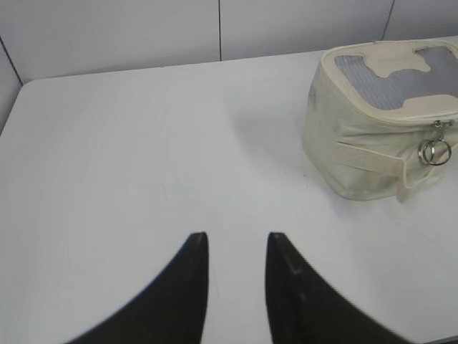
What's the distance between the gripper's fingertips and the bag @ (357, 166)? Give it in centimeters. ~34.6 centimeters
